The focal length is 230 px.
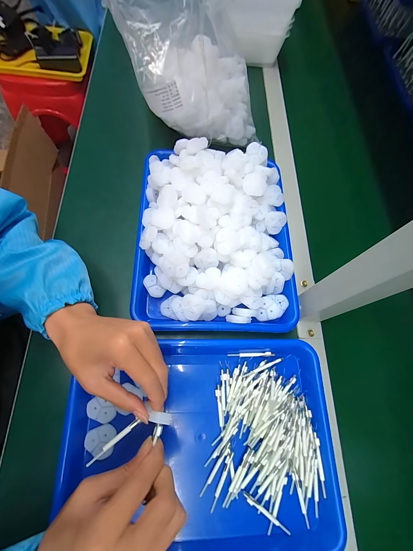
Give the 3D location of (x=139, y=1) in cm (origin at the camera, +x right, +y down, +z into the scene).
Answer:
(-8.3, -32.8, 31.6)

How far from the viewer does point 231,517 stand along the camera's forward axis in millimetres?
243

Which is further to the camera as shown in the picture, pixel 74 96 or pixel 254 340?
pixel 74 96

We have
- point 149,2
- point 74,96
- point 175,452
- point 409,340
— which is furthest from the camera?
point 74,96

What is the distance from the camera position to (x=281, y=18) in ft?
1.814

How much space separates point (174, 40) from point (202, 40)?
50mm

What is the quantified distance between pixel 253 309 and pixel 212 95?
37.0 centimetres

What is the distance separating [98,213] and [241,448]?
42.7cm

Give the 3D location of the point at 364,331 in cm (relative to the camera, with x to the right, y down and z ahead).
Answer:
(44.2, 16.6, 63.6)

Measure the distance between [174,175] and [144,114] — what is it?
24.2 centimetres

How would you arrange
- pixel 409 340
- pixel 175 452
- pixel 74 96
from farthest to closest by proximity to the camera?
pixel 74 96
pixel 409 340
pixel 175 452

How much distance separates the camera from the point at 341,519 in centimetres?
23.7

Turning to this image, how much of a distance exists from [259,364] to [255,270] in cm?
13.7

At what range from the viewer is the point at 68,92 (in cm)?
84.6

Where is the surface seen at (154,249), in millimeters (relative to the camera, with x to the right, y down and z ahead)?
(-78, -35, 343)

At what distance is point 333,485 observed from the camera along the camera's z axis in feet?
0.820

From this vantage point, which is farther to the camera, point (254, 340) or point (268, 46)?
point (268, 46)

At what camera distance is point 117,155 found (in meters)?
0.486

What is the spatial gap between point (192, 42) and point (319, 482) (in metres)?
0.720

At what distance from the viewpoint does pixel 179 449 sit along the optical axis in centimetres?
27.7

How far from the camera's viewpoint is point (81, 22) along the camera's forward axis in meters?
0.873

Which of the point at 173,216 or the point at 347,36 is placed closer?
the point at 173,216

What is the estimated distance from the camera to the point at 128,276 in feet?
1.192
